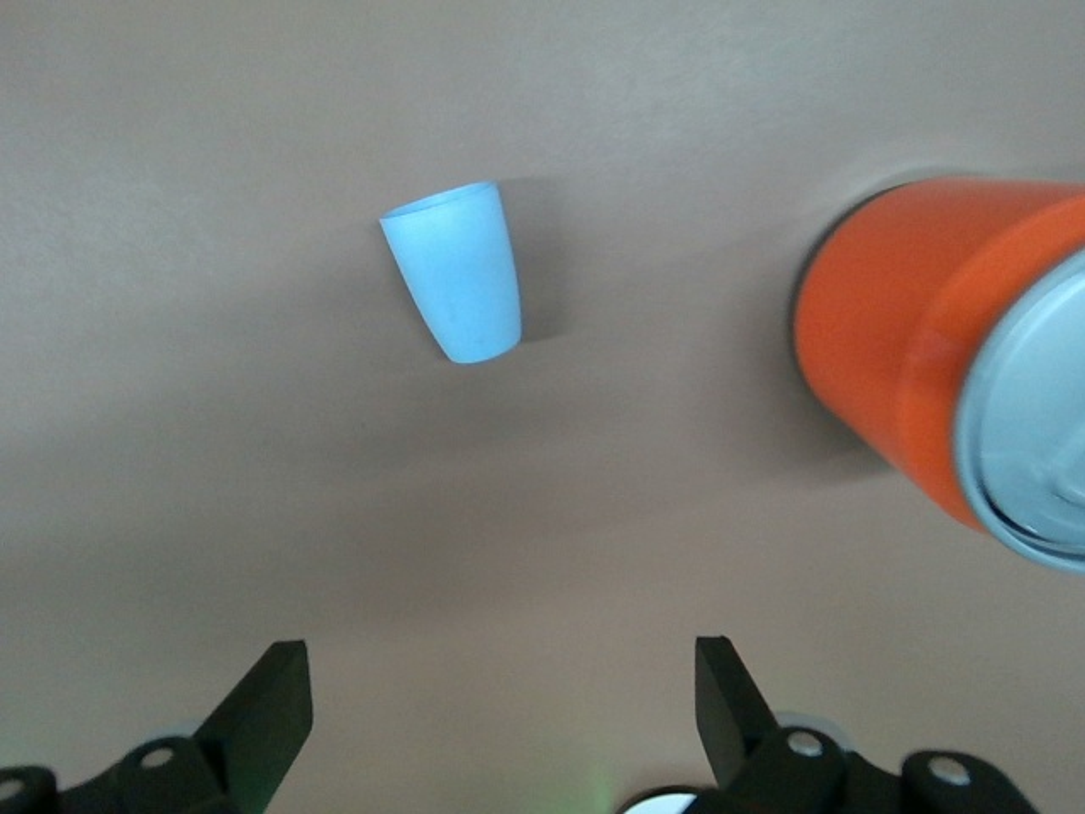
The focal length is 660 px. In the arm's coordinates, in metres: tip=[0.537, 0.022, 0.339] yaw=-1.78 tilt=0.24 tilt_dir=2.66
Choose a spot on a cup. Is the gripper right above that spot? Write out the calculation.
Cup: at (450, 245)
Going straight down, the gripper lands at: (556, 335)
Error right in the image: about -0.062 m
Error up in the image: about 0.072 m
Image right, in the arm's axes = (cos(yaw), sin(yaw)) = (cos(-1.78), sin(-1.78)) = (-0.208, -0.978)
Image up, in the arm's axes = (-sin(yaw), cos(yaw)) = (0.978, -0.208)
Move = error right * image right + error up * image up = -0.062 * (-0.208, -0.978) + 0.072 * (0.978, -0.208) = (0.083, 0.046) m
New position = tip + move = (0.537, 0.022) + (0.083, 0.046) = (0.620, 0.068) m
Distance to move = sqrt(0.083^2 + 0.046^2) = 0.095 m
Lined up (within 0.02 m)? 0.095 >= 0.02, so no
